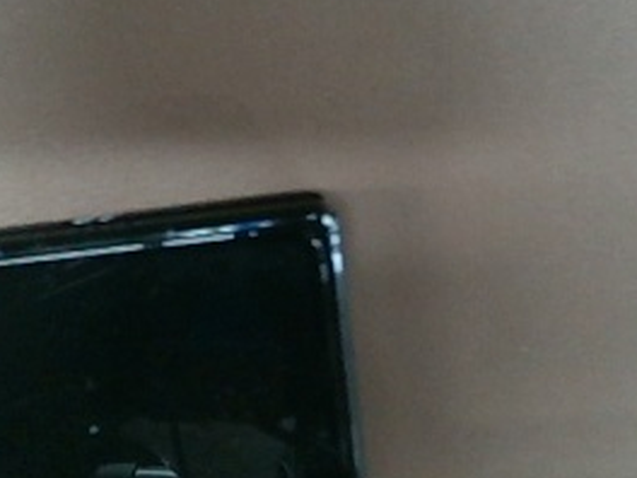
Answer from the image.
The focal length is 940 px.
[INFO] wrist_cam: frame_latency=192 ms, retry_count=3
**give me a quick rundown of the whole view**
A shiny dark object with a rounded corner comes in from the lower left, with light reflecting along its edges. The rest of the view is a plain brownish surface, and the image is a bit blurry.

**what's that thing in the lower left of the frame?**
It's a flat, glossy object with a rounded corner, possibly a phone or tablet.

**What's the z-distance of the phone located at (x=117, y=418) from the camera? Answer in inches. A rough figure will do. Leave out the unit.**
5

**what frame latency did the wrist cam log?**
The wrist cam logged a frame latency of 192 ms.

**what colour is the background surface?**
It's a dull brownish grey.

